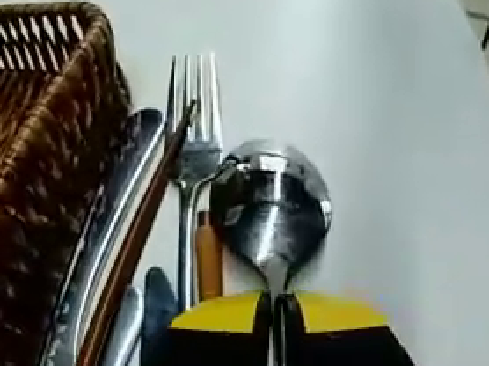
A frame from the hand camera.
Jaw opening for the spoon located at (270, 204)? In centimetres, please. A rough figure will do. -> Approx. 5 centimetres.
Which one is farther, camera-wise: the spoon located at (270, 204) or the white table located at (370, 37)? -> The white table.
